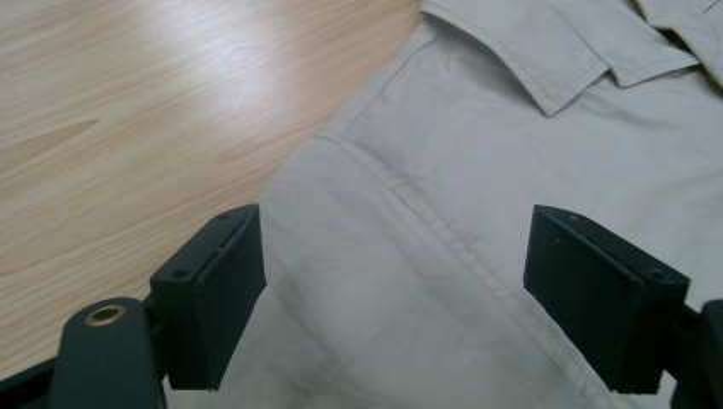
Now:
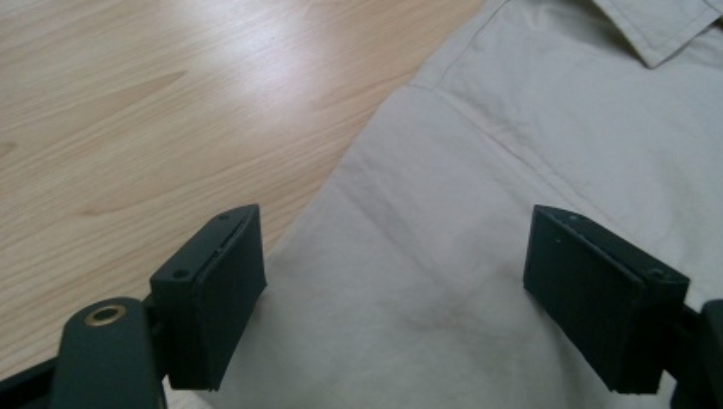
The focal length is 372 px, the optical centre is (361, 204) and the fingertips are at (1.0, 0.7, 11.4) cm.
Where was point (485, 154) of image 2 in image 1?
[382, 209]
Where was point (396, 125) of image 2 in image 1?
[299, 179]
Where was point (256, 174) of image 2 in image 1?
[158, 232]
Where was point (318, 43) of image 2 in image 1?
[234, 90]
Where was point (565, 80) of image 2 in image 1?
[467, 131]
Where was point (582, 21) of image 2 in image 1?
[489, 69]
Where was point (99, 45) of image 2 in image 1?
[6, 89]
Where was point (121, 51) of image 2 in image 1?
[30, 97]
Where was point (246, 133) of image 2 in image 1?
[152, 187]
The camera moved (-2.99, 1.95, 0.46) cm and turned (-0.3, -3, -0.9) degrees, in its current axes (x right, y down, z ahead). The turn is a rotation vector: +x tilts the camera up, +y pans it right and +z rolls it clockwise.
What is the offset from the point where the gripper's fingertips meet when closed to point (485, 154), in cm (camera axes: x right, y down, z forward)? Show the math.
In image 1: (382, 209)
Lens distortion: small
Corrected for the turn = (382, 209) rotated by (0.3, 3, 0.9) degrees = (402, 208)
Disparity in x = 402 - 485 = -83 px
Pixels from centre = 402 - 361 = 41 px
Depth = (focal length * move right - pixels from centre * move ahead) / disparity = (372 * (-2.99) - 41 * 0.46) / (-83) = (-1112.28 - 18.86) / (-83) = -1131.14 / (-83) = 13.6 cm
Right of the camera = (x - centre x) * depth / focal length = (485 - 361) * 13.6 / 372 = 4.5 cm
Down from the camera = (y - centre y) * depth / focal length = (154 - 204) * 13.6 / 372 = -1.8 cm
Offset = (right, down, depth) - fingertips = (4.5, -1.8, 13.6) - (1.0, 0.7, 11.4) = (3.5, -2.5, 2.2) cm
Between the fingers? no
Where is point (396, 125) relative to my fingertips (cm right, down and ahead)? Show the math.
In image 1: (299, 179)
Lens distortion: small
Corrected for the turn = (299, 179) rotated by (0.3, 3, 0.9) degrees = (319, 176)
Disparity in x = 319 - 396 = -77 px
Pixels from centre = 319 - 361 = -42 px
Depth = (focal length * move right - pixels from centre * move ahead) / disparity = (372 * (-2.99) - (-42) * 0.46) / (-77) = (-1112.28 - (-19.32)) / (-77) = -1092.96 / (-77) = 14.2 cm
Right of the camera = (x - centre x) * depth / focal length = (396 - 361) * 14.2 / 372 = 1.3 cm
Down from the camera = (y - centre y) * depth / focal length = (125 - 204) * 14.2 / 372 = -3.0 cm
Offset = (right, down, depth) - fingertips = (1.3, -3.0, 14.2) - (1.0, 0.7, 11.4) = (0.3, -3.7, 2.8) cm
Between the fingers? no
